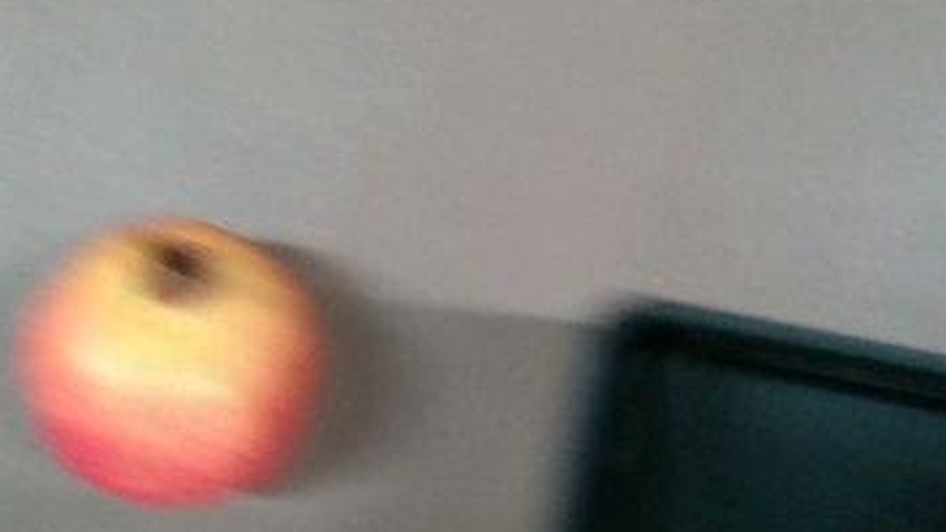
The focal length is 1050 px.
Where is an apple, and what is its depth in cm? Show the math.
Position in the image: (170, 345)
Opposite edges: (167, 218), (167, 503)
Size in pixels = 503 - 218 = 285 px
True size ≈ 7.5 cm
Depth = focal length · true size / size in pixels = 1050 · 7.5 / 285 = 27.6 cm
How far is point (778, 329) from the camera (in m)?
0.325
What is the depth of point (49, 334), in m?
0.263
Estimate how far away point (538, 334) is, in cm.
32.7
